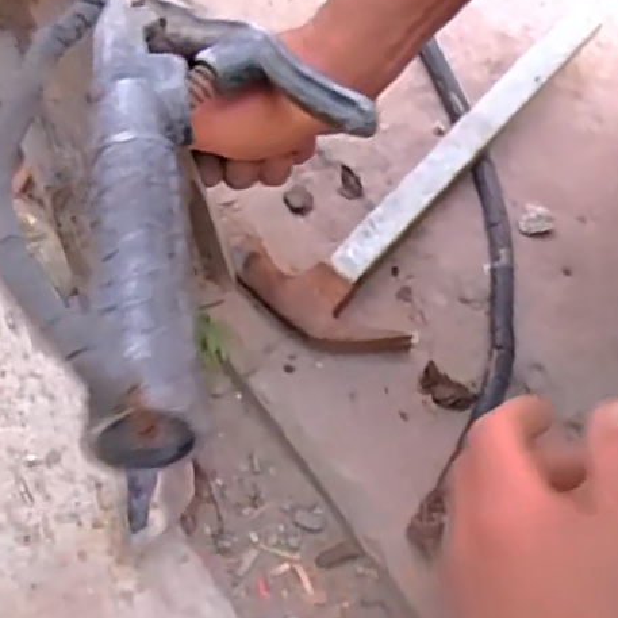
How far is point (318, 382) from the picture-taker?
1.768 feet

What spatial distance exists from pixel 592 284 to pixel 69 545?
1.265ft

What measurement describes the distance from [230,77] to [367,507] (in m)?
0.270

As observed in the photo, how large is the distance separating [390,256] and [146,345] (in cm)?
34.3

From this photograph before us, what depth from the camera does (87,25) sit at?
0.395m

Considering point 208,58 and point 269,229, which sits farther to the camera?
point 269,229

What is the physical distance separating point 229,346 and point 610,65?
0.380 m

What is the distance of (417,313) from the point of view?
569 millimetres

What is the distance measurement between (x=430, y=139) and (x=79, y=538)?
0.375 meters

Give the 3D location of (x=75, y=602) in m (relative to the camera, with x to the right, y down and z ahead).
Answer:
(-0.134, 0.168, 0.470)

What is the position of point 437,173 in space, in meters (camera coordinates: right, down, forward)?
(0.088, -0.093, 0.573)

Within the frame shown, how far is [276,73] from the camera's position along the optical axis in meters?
0.360

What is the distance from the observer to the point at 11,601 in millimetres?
466

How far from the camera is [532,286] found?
56.8 cm

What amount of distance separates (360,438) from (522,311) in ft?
0.466

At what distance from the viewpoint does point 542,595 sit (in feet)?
0.929

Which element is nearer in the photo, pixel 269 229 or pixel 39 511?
pixel 39 511

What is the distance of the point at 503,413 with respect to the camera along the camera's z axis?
1.076ft

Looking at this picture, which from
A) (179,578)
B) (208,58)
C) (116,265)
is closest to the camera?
(116,265)

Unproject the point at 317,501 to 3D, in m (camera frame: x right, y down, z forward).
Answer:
(0.005, 0.122, 0.527)

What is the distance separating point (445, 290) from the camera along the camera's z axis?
575 mm

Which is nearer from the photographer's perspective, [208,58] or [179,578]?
[208,58]

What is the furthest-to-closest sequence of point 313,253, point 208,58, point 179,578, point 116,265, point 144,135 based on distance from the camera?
point 313,253, point 179,578, point 208,58, point 144,135, point 116,265
